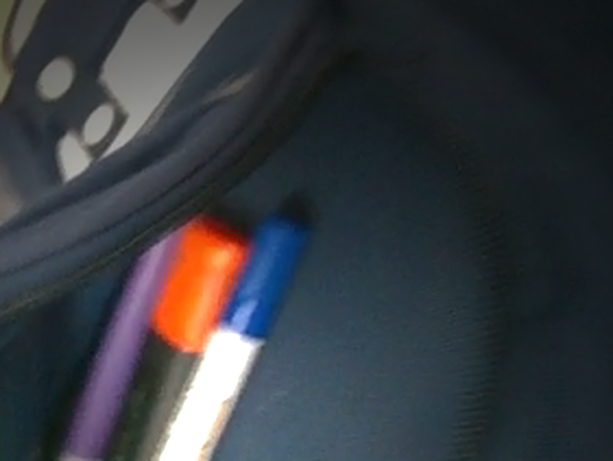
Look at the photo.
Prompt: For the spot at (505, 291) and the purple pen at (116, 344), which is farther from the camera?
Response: The purple pen at (116, 344)

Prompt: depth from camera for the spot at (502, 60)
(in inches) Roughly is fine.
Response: 8 inches

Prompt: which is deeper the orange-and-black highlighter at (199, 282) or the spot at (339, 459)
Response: The orange-and-black highlighter at (199, 282)

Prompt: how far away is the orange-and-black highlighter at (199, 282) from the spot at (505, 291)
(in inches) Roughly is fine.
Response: 4 inches

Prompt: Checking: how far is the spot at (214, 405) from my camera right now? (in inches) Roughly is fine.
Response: 10 inches

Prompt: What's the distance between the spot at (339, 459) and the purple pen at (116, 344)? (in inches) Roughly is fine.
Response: 4 inches

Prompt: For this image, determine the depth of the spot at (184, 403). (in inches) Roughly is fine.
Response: 10 inches

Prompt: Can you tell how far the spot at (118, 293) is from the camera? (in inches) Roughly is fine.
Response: 11 inches

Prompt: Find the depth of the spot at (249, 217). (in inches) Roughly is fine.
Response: 10 inches

